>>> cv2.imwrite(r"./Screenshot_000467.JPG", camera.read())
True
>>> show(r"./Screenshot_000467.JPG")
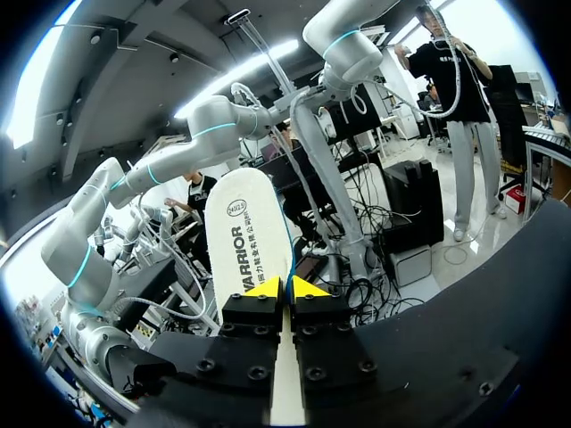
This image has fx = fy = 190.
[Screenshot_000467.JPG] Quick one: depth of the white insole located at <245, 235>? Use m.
0.142

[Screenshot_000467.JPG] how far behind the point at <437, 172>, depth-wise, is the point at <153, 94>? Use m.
1.577

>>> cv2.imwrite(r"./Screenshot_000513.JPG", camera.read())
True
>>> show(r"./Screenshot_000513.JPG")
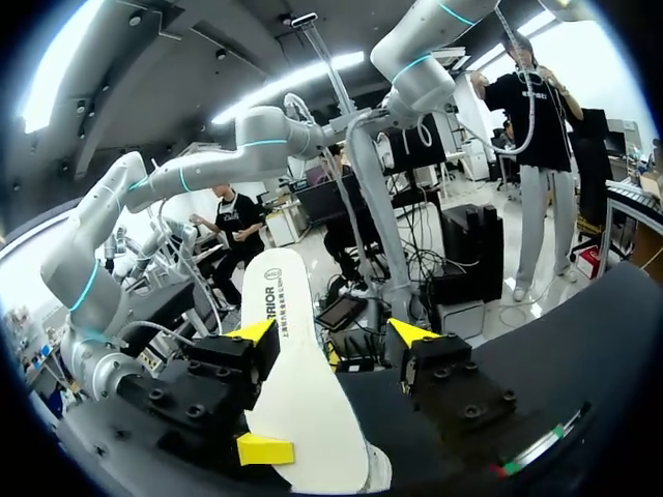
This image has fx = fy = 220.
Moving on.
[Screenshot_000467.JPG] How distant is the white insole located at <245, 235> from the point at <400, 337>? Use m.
0.246

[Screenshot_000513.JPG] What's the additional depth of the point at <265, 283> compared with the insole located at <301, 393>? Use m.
0.067

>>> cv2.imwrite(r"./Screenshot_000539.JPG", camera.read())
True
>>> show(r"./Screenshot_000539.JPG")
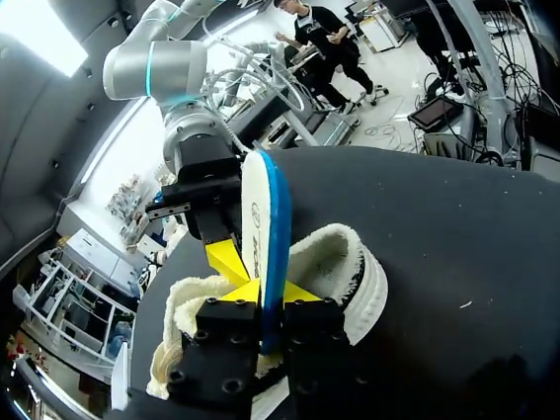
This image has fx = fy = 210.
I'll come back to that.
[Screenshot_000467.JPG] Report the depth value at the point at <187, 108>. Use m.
2.622

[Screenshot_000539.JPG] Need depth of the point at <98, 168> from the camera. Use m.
3.105

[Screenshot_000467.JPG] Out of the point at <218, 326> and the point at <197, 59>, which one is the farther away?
point at <197, 59>

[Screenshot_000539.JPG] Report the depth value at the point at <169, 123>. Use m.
0.249

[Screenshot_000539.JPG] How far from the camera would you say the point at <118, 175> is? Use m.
3.448

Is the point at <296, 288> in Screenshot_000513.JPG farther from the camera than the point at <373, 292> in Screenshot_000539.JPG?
Yes

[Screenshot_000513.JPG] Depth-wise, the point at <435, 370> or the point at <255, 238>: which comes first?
point at <435, 370>

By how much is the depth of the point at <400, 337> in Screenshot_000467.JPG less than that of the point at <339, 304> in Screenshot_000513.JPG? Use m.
0.987

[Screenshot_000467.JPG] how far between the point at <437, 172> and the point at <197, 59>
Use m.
3.816

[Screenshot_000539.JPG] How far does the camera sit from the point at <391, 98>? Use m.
1.655

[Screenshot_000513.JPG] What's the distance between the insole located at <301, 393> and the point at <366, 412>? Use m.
0.152

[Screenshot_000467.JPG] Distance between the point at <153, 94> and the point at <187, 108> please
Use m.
0.999

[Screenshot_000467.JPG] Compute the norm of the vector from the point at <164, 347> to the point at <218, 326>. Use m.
1.182

